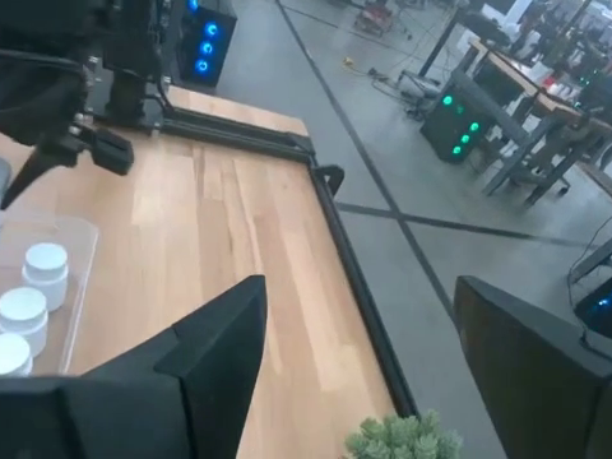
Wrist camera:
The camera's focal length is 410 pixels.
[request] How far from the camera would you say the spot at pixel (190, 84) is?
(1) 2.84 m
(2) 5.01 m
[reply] 1
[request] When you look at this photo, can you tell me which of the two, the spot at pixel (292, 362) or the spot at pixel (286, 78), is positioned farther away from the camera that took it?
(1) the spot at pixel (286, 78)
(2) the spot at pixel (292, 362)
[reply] 1
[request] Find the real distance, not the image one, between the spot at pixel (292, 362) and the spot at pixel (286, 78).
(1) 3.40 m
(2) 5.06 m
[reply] 1
